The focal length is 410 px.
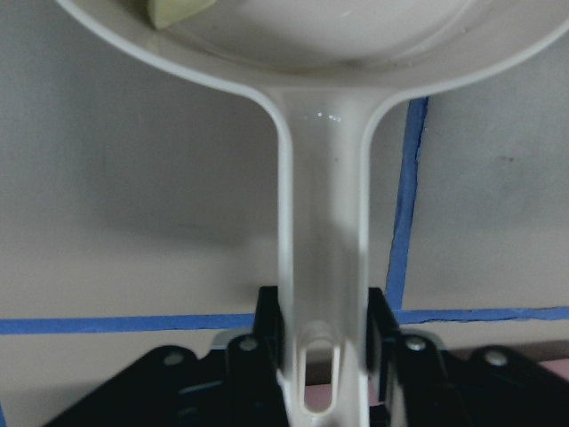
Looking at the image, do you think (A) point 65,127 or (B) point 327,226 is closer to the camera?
(B) point 327,226

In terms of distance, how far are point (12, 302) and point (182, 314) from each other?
8.5 centimetres

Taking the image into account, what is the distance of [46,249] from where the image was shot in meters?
0.201

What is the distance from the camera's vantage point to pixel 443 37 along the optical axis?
178mm

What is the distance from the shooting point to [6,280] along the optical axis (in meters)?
0.204

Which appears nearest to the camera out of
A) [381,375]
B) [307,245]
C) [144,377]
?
[144,377]

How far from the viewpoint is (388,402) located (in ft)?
0.352

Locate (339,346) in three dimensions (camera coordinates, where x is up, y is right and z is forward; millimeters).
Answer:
(-46, 17, 140)

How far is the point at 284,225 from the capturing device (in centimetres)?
13.5

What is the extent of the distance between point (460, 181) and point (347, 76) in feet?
0.275

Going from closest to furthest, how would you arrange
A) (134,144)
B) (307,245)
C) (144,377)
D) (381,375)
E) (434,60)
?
(144,377), (381,375), (307,245), (434,60), (134,144)

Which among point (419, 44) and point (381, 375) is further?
point (419, 44)

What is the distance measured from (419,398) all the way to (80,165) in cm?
17.4

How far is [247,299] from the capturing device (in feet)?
0.706

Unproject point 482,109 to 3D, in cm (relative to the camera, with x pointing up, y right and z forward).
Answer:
(5.0, 9.4, 20.0)

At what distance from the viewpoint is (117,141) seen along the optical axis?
190 mm

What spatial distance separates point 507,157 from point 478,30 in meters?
0.068

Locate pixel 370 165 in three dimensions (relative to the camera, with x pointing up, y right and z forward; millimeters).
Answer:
(23, 40, 200)

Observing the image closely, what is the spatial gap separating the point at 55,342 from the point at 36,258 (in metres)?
0.047

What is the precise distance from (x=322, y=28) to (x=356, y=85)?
3.2cm

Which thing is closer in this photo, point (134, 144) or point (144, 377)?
point (144, 377)

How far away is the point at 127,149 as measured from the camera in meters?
0.191

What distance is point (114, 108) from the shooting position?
0.186 metres
